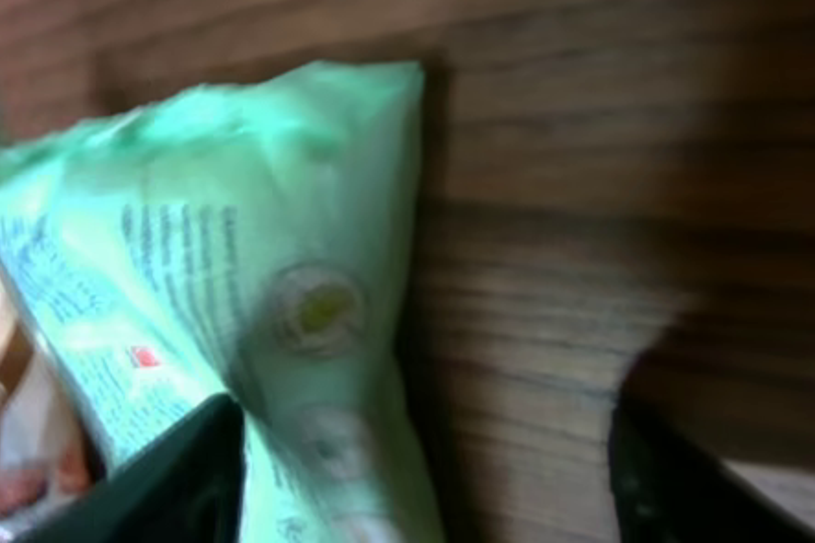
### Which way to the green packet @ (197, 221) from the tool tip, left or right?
left

